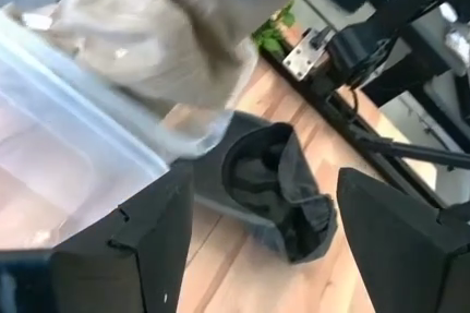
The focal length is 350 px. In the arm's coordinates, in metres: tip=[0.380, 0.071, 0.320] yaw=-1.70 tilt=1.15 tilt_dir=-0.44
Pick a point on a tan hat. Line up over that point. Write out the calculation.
Tan hat: pixel (159, 24)
Spot straight below the gripper: below the picture
Error right in the picture ≈ -0.020 m
Error up in the picture ≈ 0.201 m
Picture right, in the arm's axes = (cos(yaw), sin(yaw)) = (cos(-1.70), sin(-1.70)) = (-0.129, -0.992)
Picture up, in the arm's axes = (-sin(yaw), cos(yaw)) = (0.992, -0.129)
Move = error right × picture right + error up × picture up = -0.020 × (-0.129, -0.992) + 0.201 × (0.992, -0.129) = (0.202, -0.006) m
New position = tip + move = (0.380, 0.071) + (0.202, -0.006) = (0.582, 0.065) m
Length of the move = √(0.202² + (-0.006)²) = 0.202 m
Already lined up (within 0.02 m)? 0.202 ≥ 0.02, so no
